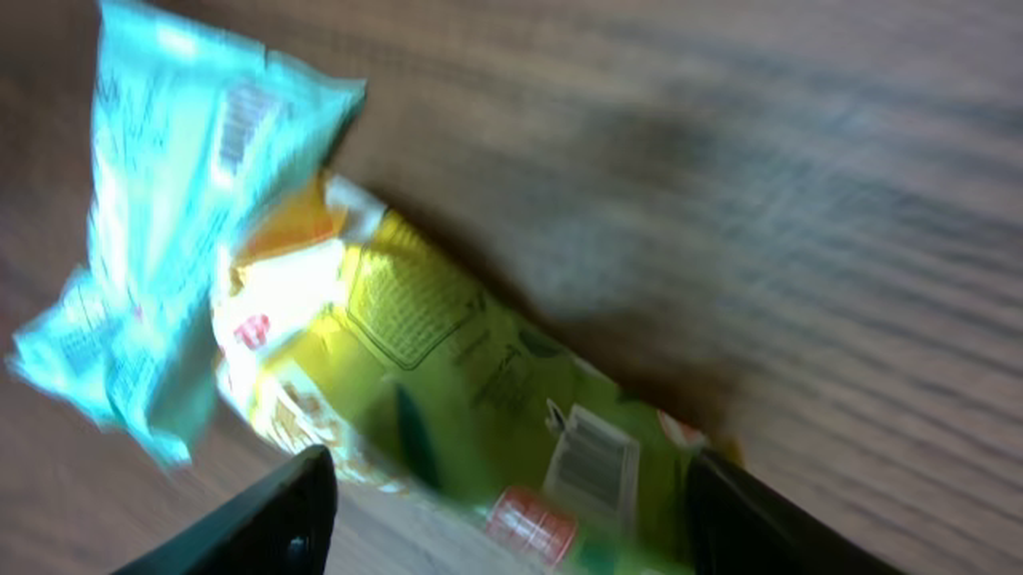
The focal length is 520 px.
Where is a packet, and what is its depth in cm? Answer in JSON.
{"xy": [218, 117], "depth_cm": 14.7}
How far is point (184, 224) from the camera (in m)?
0.147
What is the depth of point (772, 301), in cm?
13.7
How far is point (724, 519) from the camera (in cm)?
7.8
